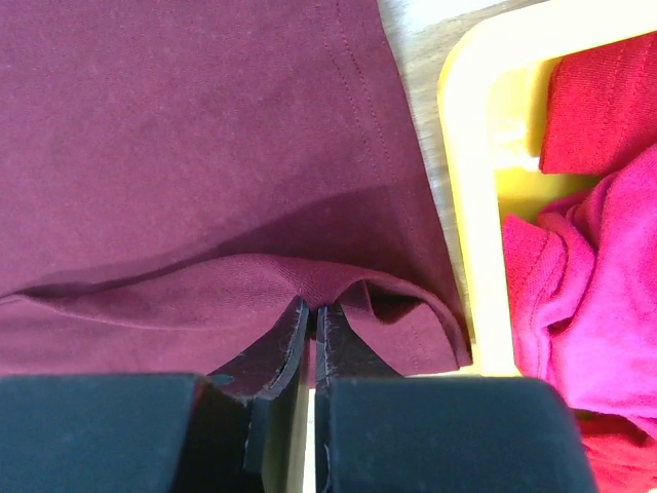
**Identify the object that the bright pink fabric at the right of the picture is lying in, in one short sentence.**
It is a yellow plastic bin.

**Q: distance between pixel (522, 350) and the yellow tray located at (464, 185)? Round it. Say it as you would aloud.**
Eight centimetres

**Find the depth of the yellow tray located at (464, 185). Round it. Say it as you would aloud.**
Twelve centimetres

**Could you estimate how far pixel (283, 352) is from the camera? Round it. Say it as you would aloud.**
Nine centimetres

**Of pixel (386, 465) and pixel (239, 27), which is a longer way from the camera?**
Pixel (239, 27)

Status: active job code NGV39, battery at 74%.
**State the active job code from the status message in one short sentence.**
The active job code is NGV39.

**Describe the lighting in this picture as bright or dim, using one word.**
Bright

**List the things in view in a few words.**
Gripper, maroon cloth, yellow bin, red and pink cloths

